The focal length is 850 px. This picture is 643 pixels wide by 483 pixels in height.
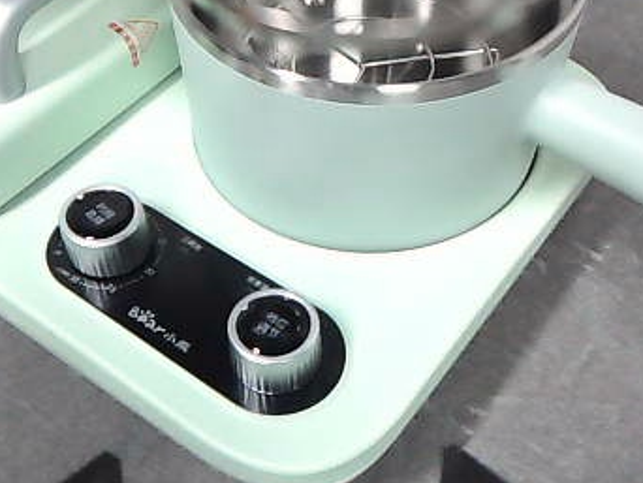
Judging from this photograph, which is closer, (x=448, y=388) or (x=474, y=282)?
(x=474, y=282)

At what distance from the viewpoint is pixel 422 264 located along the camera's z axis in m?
0.339

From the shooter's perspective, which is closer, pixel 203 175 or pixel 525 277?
pixel 203 175

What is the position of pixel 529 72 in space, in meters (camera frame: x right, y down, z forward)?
(0.070, -0.057, 0.293)

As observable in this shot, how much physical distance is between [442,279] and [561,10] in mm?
106

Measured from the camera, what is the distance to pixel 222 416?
0.962ft

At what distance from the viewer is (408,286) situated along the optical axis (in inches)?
13.04

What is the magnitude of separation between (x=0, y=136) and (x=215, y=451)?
6.14 inches

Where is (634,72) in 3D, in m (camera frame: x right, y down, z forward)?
(0.178, -0.096, 0.499)

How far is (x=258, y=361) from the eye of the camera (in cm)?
28.8

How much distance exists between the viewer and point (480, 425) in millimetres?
355

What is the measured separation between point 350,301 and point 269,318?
1.64 inches

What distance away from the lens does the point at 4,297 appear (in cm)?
32.8

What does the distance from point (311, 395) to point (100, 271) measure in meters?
0.096

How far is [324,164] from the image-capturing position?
12.05 inches

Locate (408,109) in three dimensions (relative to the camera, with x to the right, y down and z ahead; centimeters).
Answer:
(2.9, -4.3, 28.4)

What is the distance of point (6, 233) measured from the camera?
1.129ft

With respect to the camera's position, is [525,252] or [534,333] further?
[534,333]

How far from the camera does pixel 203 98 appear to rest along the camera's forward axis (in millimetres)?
324

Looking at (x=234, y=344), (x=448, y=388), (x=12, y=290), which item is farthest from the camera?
(x=448, y=388)

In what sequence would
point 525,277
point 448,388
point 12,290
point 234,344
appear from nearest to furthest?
point 234,344
point 12,290
point 448,388
point 525,277

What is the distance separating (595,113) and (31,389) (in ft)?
0.832

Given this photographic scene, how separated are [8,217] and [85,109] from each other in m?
0.058
